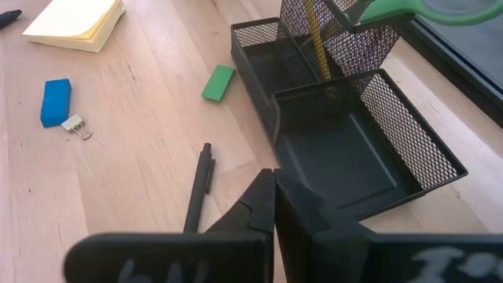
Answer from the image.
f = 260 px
I'd like to know the width of the green eraser @ (x=215, y=87). Tell me briefly.
Answer:
The green eraser @ (x=215, y=87): about 0.020 meters.
